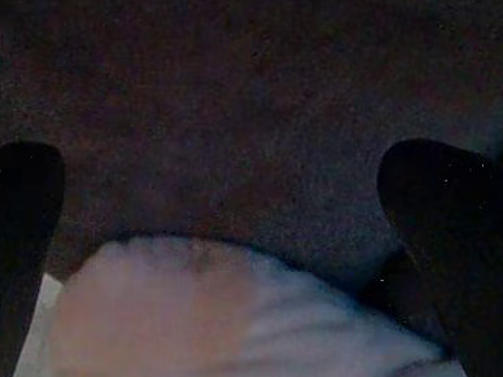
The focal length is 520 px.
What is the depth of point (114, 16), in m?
0.130
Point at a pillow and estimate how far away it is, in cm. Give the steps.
Location: (183, 337)
Edge pixels: (51, 337), (418, 337)
Span in the image = 418 - 51 = 367 px
Real span ~ 14.9 cm
Depth = focal length * real span / span in the image = 520 * 14.9 / 367 = 21.1 cm
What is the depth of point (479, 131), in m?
0.155
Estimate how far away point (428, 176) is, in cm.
8.7
